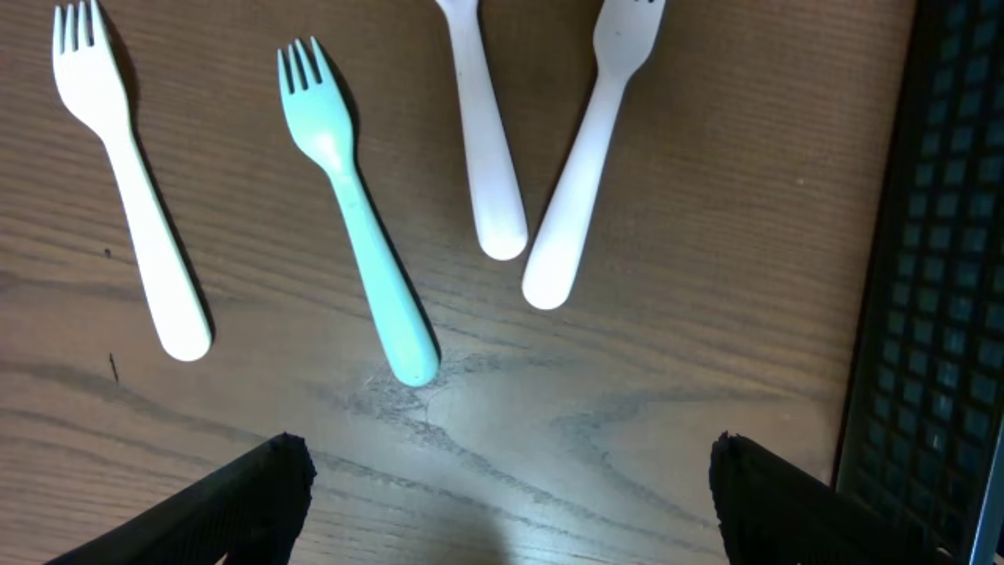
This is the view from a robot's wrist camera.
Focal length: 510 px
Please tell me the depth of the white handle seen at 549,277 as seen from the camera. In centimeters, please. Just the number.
22.8
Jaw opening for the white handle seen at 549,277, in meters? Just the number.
0.017
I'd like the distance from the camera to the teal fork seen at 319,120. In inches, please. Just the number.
8.4
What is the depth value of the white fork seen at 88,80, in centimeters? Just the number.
21.1
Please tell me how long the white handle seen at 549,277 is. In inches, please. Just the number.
4.1
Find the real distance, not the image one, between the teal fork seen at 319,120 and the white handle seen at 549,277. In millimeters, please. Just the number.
119
